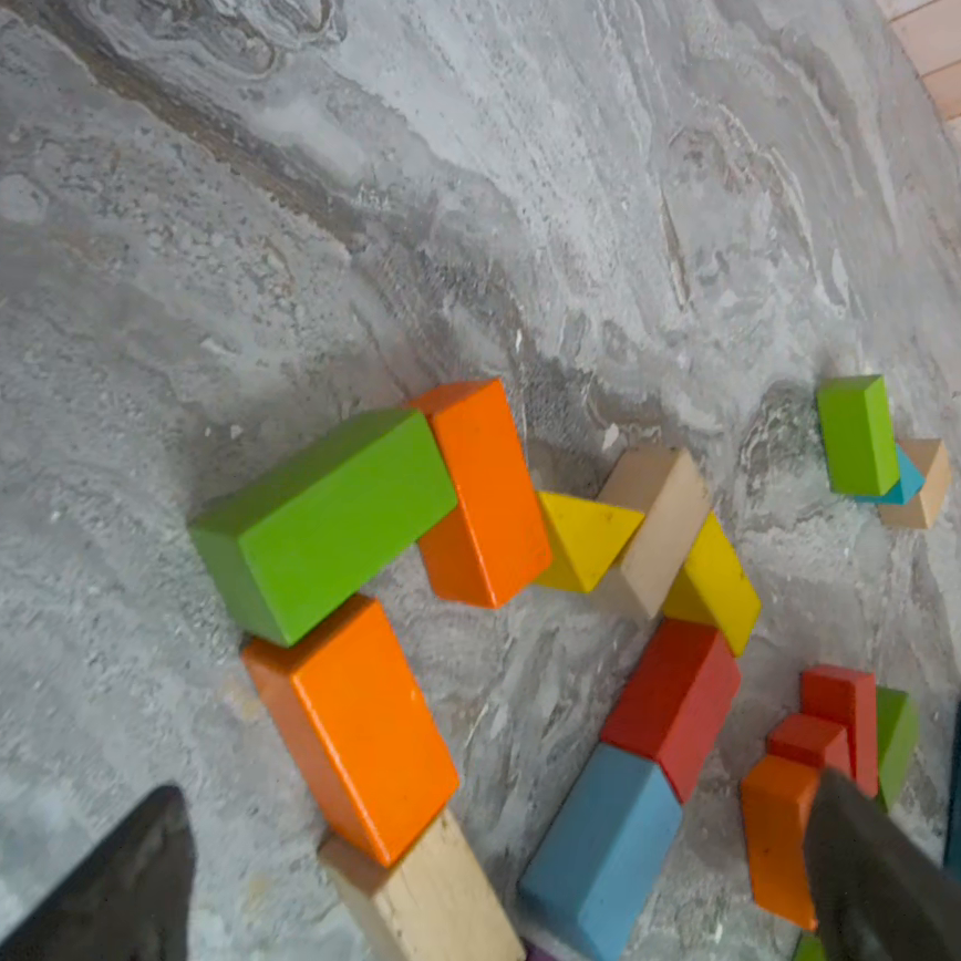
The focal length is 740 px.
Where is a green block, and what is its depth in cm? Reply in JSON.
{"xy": [301, 538], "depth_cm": 17.5}
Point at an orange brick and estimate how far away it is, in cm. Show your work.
Pixel: (338, 690)
Edges: (312, 633), (412, 842)
Size in pixels = √((412 - 312)² + (842 - 633)²) = 232 px
Real size ≈ 6.0 cm
Distance from the camera = focal length × real size / size in pixels = 740 × 6.0 / 232 = 19.1 cm
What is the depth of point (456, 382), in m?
0.234
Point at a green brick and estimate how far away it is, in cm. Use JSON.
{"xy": [891, 704], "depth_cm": 43.1}
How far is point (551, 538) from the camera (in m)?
0.237
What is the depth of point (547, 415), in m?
0.276
